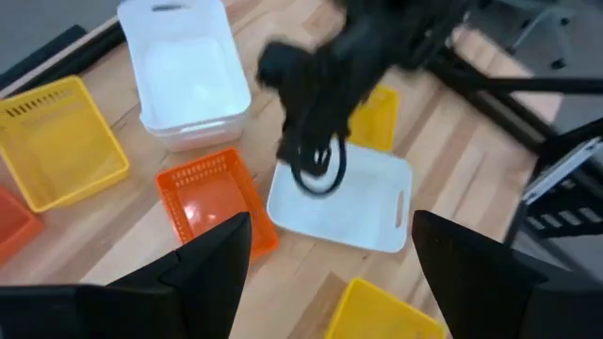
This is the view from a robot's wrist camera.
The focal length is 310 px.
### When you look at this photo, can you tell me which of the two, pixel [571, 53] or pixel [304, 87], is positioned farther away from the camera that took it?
pixel [571, 53]

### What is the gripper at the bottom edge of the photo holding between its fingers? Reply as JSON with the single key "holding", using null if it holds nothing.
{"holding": null}

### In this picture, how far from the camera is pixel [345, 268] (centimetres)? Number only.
47.2

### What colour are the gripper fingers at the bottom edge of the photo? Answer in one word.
Black

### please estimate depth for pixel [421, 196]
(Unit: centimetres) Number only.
54.1

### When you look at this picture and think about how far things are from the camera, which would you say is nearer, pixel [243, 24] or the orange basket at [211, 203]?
orange basket at [211, 203]

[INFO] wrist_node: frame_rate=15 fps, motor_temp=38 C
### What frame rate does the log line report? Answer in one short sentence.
The log line reports a frame rate of 15 fps.

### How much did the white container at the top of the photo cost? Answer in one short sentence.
The photo can't tell me what the white container cost.

